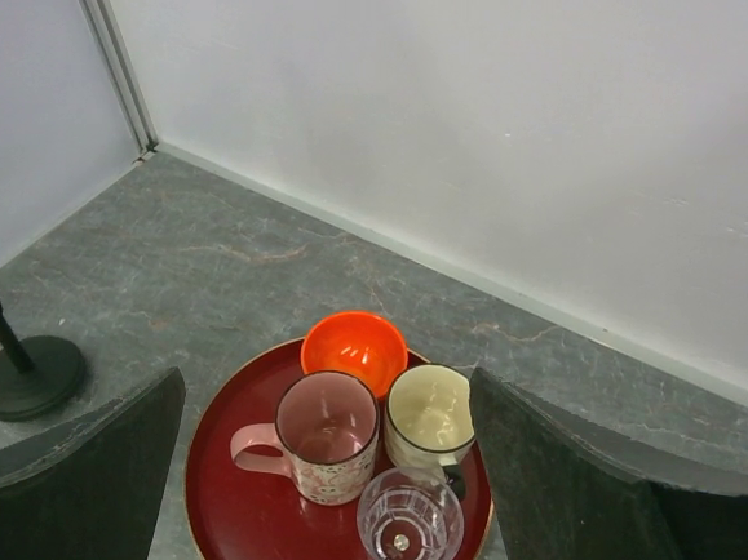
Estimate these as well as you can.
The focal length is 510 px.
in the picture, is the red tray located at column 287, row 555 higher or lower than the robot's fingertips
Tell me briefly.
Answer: The red tray located at column 287, row 555 is lower in the picture.
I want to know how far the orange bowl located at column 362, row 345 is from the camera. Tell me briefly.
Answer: The orange bowl sits about 559 mm away.
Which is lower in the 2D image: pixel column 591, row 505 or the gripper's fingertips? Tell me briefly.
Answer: In the 2D image, pixel column 591, row 505 appears lower than the gripper's fingertips.
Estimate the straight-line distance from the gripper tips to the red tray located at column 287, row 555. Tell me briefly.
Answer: Something like 379 mm.
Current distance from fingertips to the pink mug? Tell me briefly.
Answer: Around 383 mm, I'd say.
